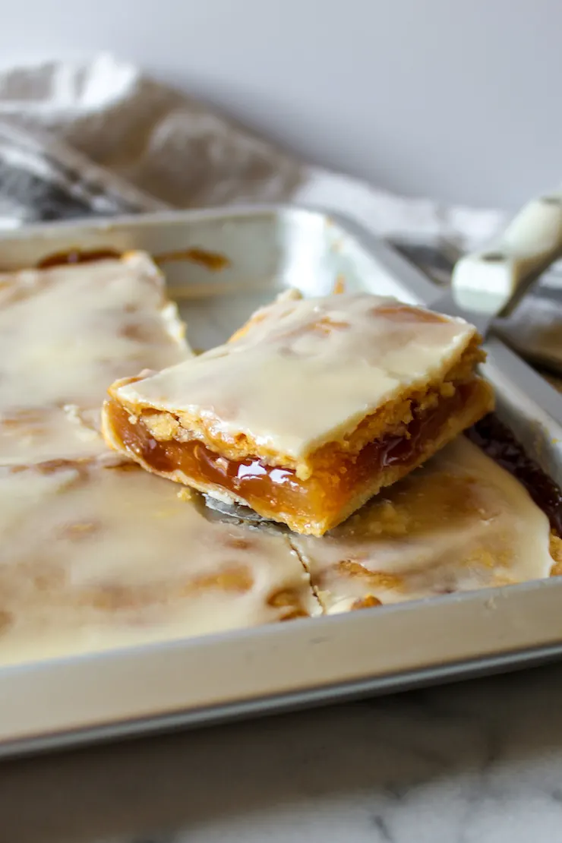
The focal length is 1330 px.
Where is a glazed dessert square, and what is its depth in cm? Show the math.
Pixel: (305, 406)
Opposite edges: (109, 443), (474, 373)
Span in the image = sqrt((474 - 109)**2 + (443 - 373)**2) = 372 px
True span ~ 9.3 cm
Depth = focal length * true span / span in the image = 1330 * 9.3 / 372 = 33.3 cm
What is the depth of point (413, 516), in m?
0.327
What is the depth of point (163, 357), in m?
0.399
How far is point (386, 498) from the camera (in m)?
0.333
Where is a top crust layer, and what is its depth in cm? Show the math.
Pixel: (305, 372)
Opposite edges: (133, 412), (475, 331)
Span in the image = sqrt((475 - 133)**2 + (412 - 331)**2) = 351 px
True span ~ 8.8 cm
Depth = focal length * true span / span in the image = 1330 * 8.8 / 351 = 33.3 cm
